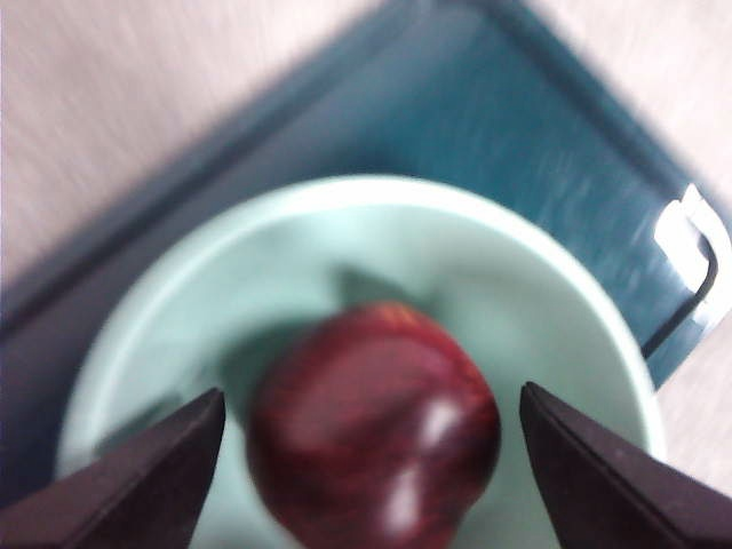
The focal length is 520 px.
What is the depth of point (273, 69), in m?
0.18
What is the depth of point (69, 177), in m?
0.17
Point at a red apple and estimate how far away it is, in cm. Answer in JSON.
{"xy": [374, 428], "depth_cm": 10.7}
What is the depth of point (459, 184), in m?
0.18
